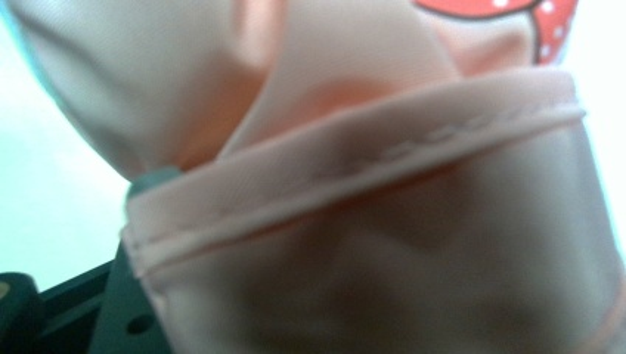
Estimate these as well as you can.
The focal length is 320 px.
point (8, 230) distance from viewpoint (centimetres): 24.8
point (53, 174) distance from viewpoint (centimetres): 26.3
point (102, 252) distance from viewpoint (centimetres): 24.3
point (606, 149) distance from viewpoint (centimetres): 26.4
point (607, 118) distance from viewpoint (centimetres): 27.2
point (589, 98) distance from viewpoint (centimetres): 27.9
